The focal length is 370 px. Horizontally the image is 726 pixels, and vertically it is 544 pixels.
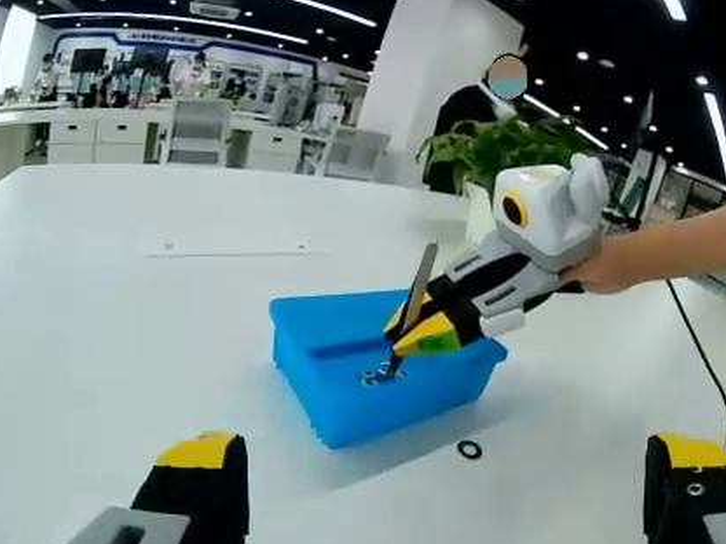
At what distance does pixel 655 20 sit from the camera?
1977mm

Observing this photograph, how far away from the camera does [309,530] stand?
0.541 ft

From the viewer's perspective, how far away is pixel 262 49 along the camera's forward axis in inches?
197.95

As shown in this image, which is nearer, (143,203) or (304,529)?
(304,529)

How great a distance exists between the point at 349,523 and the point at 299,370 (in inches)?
4.08

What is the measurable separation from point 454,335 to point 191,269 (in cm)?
31.9

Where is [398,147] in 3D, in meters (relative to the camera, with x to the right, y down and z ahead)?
(0.294, -1.132, 3.209)

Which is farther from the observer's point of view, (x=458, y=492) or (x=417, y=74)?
(x=417, y=74)

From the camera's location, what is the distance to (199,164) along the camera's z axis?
231.5 centimetres

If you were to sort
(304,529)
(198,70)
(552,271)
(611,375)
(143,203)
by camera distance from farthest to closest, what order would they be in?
(198,70) > (143,203) > (611,375) > (552,271) > (304,529)

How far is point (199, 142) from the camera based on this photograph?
2.262 metres

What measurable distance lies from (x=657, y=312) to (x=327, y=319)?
0.766 metres

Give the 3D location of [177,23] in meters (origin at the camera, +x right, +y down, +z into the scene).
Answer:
(-3.230, -3.827, 4.337)

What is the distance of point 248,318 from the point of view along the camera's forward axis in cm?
34.9

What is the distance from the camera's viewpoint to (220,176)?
87.2 cm

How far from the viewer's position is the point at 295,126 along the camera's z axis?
3177 millimetres

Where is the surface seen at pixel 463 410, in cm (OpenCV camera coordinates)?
(8.0, 11.6, 28.3)

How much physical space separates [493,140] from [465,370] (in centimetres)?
58.2

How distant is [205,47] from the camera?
4.677 meters

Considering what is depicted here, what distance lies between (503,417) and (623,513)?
13.5 cm

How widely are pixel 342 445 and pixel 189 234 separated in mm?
401

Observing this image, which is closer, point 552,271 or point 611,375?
point 552,271

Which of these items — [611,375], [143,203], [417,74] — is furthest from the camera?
[417,74]
